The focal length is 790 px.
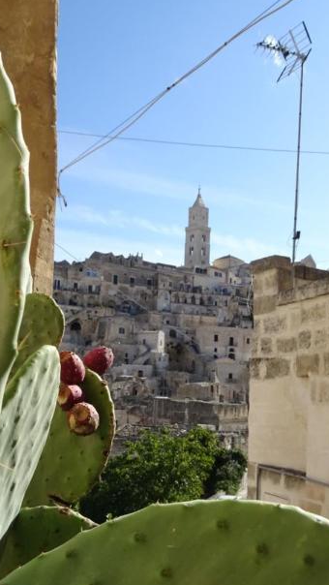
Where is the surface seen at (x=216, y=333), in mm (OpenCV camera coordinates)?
(4132, 3299, 63129)

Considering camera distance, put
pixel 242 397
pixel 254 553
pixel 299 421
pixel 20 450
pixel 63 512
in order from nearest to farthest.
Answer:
pixel 254 553 < pixel 20 450 < pixel 63 512 < pixel 299 421 < pixel 242 397

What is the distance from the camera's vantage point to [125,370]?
49400mm

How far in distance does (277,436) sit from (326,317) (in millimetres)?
903

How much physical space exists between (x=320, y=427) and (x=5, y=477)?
3.27m

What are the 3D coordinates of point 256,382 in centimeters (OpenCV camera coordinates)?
(57, 56, 491)

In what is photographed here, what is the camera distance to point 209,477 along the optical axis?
23.9 metres

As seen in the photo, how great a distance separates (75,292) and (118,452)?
42.4 m

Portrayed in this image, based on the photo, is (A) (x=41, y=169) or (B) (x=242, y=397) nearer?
(A) (x=41, y=169)

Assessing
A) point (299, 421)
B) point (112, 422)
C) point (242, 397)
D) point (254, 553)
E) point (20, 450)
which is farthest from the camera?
point (242, 397)

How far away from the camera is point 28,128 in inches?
83.6

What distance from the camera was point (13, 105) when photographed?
3.09ft

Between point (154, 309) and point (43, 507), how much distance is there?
6632cm

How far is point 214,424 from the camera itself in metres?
31.0

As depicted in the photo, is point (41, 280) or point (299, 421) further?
point (299, 421)

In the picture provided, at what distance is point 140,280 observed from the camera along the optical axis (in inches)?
2769

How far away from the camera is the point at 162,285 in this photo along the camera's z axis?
69813 mm

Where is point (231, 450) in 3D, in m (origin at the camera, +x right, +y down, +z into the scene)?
(2.15, 5.05, 25.01)

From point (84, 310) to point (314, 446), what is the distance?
192ft

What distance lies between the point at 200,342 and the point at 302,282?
2285 inches

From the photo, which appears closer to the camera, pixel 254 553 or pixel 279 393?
pixel 254 553

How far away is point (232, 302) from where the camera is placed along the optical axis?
68.4m

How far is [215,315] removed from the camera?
66.9 m
